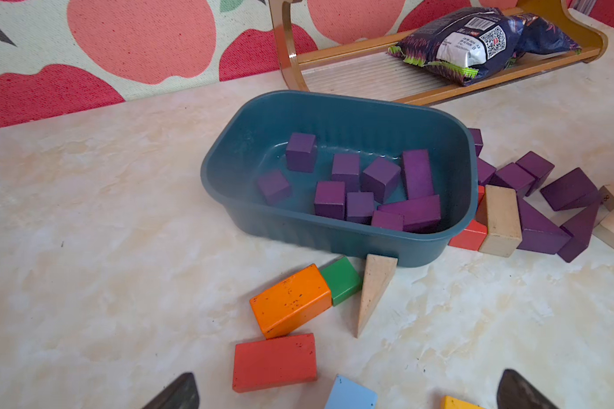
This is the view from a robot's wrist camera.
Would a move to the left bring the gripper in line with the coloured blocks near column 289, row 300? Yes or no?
yes
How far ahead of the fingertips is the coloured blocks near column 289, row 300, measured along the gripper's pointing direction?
Close to 116 millimetres.
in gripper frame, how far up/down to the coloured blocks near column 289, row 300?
Go 70 millimetres down.
